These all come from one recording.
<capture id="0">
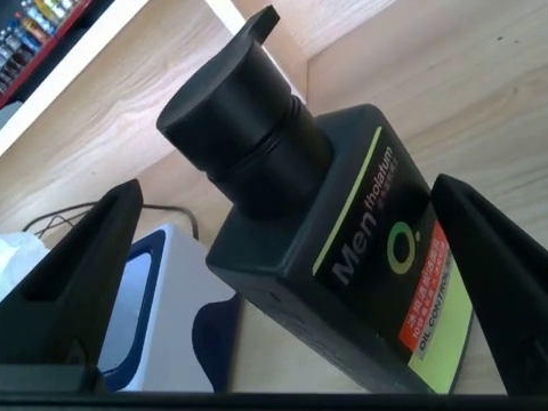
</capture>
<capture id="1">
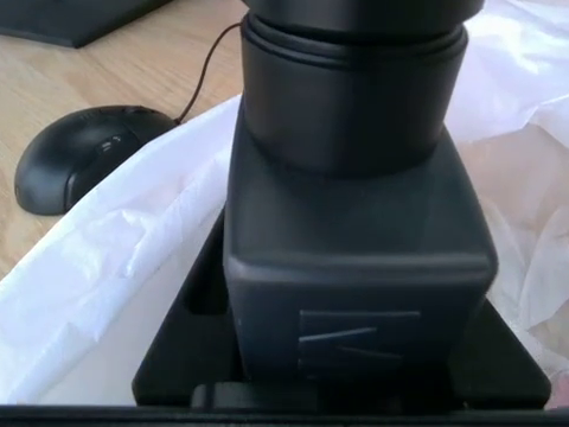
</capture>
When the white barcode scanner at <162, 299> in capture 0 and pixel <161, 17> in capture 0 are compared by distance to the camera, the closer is the white barcode scanner at <162, 299> in capture 0.
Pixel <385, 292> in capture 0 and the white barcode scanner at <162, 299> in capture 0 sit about 125 mm from each other.
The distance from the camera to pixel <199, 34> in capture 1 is 372 mm.
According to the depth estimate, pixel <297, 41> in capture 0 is 408 mm from the camera.
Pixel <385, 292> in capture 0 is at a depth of 102 mm.
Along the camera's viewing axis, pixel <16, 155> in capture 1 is 242 mm out.
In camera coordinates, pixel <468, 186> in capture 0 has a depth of 109 mm.
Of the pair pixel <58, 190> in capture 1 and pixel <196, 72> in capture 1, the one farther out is pixel <196, 72> in capture 1.
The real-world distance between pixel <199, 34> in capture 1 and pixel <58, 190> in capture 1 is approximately 246 mm.
